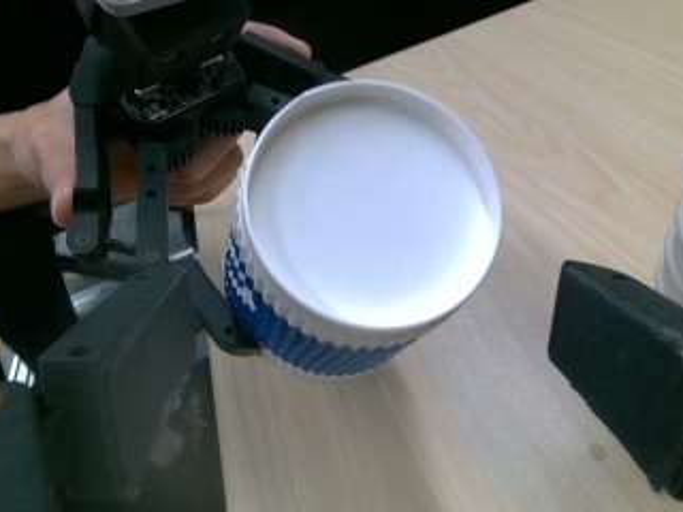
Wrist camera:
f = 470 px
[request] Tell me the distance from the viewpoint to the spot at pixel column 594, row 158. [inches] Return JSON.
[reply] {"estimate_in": 11.7}
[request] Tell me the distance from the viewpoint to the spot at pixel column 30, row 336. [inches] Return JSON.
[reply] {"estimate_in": 15.5}
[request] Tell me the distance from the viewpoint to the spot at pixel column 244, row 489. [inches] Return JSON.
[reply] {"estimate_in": 8.0}
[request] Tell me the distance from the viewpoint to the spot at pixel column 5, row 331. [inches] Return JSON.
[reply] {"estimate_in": 15.0}
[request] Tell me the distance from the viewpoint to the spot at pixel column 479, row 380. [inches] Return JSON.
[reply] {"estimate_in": 8.4}
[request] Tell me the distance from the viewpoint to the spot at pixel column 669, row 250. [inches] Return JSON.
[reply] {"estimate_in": 6.3}
